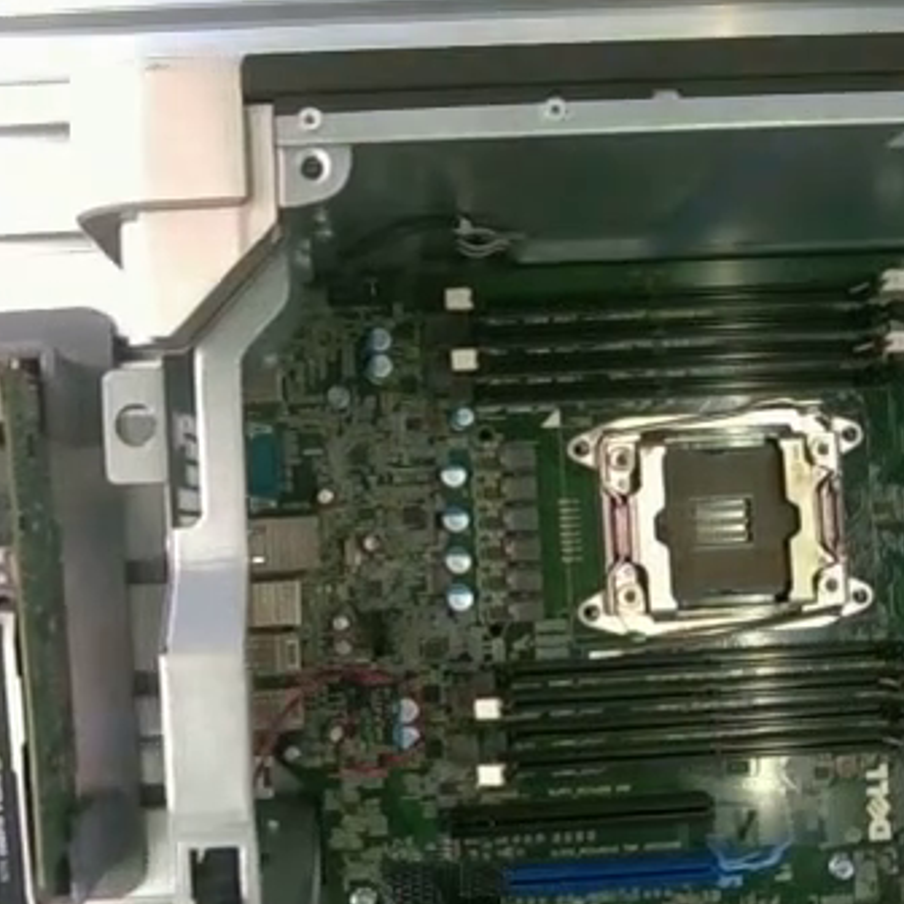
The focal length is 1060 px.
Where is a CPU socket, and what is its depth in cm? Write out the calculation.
Position in the image: (725, 531)
Edge pixels: (603, 529), (839, 513)
Apparent span = sqrt((839 - 603)^2 + (529 - 513)^2) = 237 px
Real span: about 8.2 cm
Depth = focal length * real span / apparent span = 1060 * 8.2 / 237 = 36.7 cm
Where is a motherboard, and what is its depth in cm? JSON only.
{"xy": [636, 550], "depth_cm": 35.7}
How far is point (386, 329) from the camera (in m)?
0.360
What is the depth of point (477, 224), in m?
0.293
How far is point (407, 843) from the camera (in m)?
0.360
